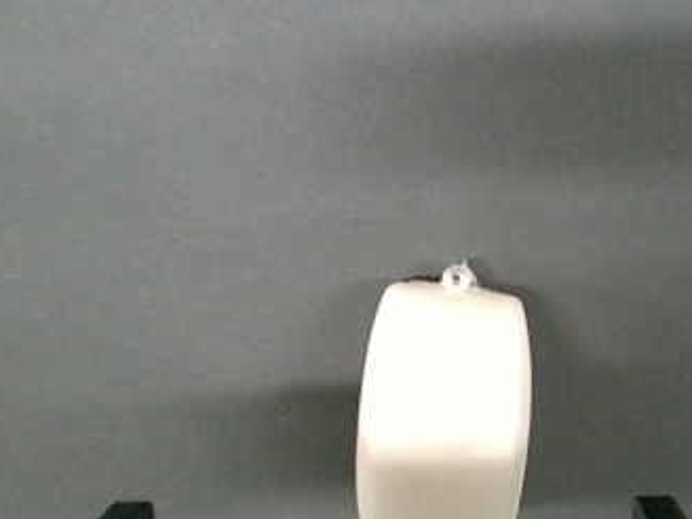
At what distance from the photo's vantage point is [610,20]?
0.170m

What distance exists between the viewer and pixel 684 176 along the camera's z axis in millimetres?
178

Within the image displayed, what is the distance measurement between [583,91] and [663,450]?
9.4cm

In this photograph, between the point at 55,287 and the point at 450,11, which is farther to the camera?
the point at 55,287

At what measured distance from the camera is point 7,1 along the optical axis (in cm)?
18.9

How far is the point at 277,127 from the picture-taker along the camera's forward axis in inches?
7.44

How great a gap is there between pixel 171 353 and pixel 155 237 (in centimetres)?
3.0

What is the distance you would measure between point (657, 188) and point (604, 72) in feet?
0.096

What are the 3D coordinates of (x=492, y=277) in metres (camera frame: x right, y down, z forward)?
(0.035, 0.004, 0.193)

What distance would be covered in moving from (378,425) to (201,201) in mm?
69

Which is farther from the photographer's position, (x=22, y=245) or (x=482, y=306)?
(x=22, y=245)

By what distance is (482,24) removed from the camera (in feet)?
0.573

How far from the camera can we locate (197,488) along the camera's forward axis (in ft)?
0.735

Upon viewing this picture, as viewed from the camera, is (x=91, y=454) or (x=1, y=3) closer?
(x=1, y=3)

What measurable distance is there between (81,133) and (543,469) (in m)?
0.139

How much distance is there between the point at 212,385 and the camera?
21.3cm

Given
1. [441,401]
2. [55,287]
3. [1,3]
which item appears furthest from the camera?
[55,287]

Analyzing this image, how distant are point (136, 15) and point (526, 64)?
87 millimetres

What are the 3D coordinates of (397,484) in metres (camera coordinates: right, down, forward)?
(0.011, 0.046, 0.169)

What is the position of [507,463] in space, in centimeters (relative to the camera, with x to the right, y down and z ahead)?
(3.3, 4.1, 16.5)

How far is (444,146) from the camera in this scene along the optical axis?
0.605 ft

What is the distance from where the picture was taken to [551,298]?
192 millimetres

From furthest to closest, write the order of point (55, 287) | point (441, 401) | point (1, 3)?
1. point (55, 287)
2. point (1, 3)
3. point (441, 401)
